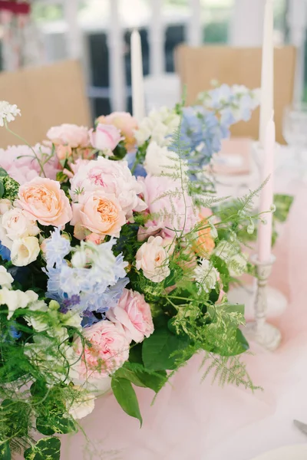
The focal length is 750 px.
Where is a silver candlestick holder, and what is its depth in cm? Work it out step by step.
Position in the image: (260, 307)
Edges: (255, 255), (263, 347)
Size in the image = √((263 - 255)² + (347 - 255)²) = 92 px
Real size ≈ 15.2 cm
Depth = focal length · real size / size in the image = 750 · 15.2 / 92 = 123.9 cm
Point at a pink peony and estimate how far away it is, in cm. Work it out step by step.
Position in the image: (109, 183)
Edges: (76, 171), (146, 206)
Size in the image = √((146 - 76)² + (206 - 171)²) = 78 px
Real size ≈ 10.6 cm
Depth = focal length · real size / size in the image = 750 · 10.6 / 78 = 101.9 cm
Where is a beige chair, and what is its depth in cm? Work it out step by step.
Position in the image: (239, 74)
Edges: (176, 57), (292, 93)
Size in the image = √((292 - 176)² + (93 - 57)²) = 121 px
Real size ≈ 44.3 cm
Depth = focal length · real size / size in the image = 750 · 44.3 / 121 = 274.6 cm
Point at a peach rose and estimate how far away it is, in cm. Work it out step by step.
Position in the image: (45, 202)
Edges: (23, 185), (69, 220)
Size in the image = √((69 - 23)² + (220 - 185)²) = 58 px
Real size ≈ 7.6 cm
Depth = focal length · real size / size in the image = 750 · 7.6 / 58 = 98.3 cm
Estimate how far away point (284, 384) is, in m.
1.169
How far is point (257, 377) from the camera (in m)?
1.185
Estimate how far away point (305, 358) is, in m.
1.213
